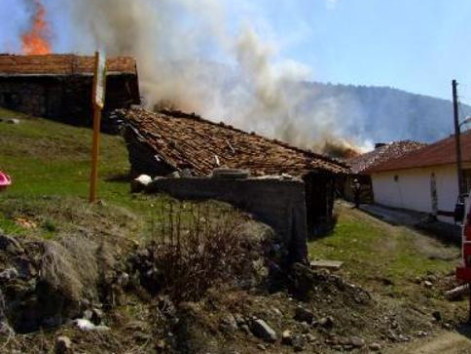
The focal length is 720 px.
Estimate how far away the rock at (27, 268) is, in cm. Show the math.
Opposite edges: (17, 271), (38, 271)
Real span ≈ 23.8 cm
Span in the image = 38 - 17 = 21 px
Depth = focal length × real span / span in the image = 720 × 23.8 / 21 = 816.0 cm
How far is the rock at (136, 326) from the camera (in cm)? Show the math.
Opposite edges: (125, 325), (148, 325)
Real span ≈ 28.5 cm
Span in the image = 148 - 125 = 23 px
Depth = focal length × real span / span in the image = 720 × 28.5 / 23 = 892.2 cm
